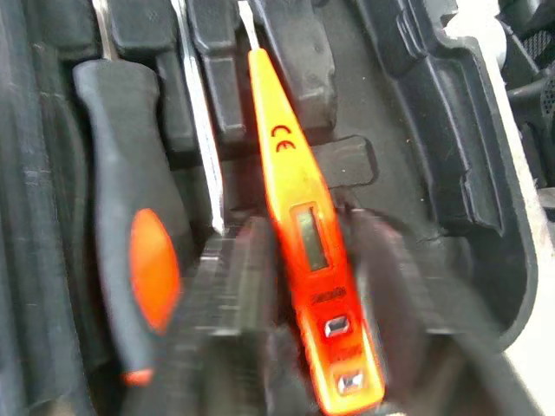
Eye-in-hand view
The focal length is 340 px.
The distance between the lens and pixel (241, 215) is 10 cm.
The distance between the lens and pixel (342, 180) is 12 cm.
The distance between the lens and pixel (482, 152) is 11 cm.
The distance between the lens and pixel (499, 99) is 13 cm.
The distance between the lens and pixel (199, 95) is 10 cm.
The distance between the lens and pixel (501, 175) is 11 cm.
